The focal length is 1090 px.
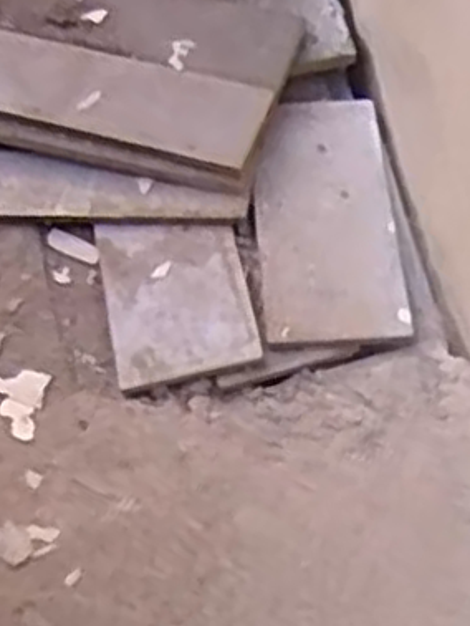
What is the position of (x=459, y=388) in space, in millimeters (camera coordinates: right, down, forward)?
(128, 44, 625)

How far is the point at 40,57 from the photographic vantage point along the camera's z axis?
761 mm

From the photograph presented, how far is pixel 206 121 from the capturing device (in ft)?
2.310

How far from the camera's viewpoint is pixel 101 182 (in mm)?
728

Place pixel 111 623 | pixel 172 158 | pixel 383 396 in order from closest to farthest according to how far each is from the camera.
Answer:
pixel 111 623
pixel 383 396
pixel 172 158

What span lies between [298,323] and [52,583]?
213mm

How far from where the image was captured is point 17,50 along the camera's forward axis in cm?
76.5

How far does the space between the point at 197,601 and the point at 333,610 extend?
7.0cm

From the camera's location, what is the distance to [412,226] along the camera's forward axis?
0.709 metres

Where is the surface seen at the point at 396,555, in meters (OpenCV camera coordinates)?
(0.085, 0.128, 0.565)

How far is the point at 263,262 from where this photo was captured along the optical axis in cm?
68.2

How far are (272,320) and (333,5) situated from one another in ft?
0.880

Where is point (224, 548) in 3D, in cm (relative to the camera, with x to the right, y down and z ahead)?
(-0.6, 12.5, 56.8)

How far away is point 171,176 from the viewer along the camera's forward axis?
71.0 cm

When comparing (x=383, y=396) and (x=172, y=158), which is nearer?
(x=383, y=396)

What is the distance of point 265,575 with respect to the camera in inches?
22.04

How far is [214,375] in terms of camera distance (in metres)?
0.641

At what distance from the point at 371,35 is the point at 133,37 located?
162 millimetres

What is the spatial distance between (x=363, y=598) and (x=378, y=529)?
4.1 cm

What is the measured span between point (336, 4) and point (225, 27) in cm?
8.5

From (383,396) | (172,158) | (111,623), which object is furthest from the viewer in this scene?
(172,158)

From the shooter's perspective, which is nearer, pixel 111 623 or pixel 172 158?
pixel 111 623
